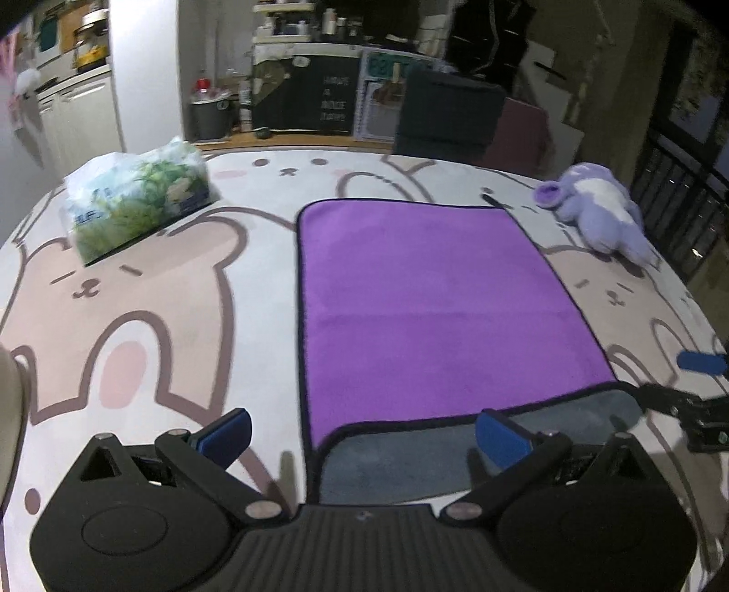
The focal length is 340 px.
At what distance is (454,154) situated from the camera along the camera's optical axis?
1.108 m

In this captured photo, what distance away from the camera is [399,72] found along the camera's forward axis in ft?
4.837

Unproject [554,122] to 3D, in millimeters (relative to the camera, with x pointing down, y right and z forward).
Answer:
(-1397, 1275, 1694)

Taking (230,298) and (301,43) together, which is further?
(301,43)

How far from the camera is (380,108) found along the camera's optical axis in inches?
64.76

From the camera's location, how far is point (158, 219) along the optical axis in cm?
31.7

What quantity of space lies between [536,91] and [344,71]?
117.8cm

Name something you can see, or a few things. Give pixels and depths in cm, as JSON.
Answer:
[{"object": "purple towel", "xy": [428, 300], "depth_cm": 29.7}]

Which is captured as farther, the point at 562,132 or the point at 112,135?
the point at 562,132

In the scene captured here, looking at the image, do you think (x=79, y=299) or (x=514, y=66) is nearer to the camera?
(x=79, y=299)

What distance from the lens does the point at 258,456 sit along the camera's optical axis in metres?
0.198

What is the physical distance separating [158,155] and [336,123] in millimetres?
1802

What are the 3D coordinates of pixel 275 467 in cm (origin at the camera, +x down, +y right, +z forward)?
(8.5, -5.5, 19.5)

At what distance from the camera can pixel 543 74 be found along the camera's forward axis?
4.663ft

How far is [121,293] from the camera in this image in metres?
0.263

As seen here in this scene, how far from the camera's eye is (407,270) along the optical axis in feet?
1.043

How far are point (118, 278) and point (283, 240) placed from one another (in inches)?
7.05

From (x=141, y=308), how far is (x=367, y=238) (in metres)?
0.231
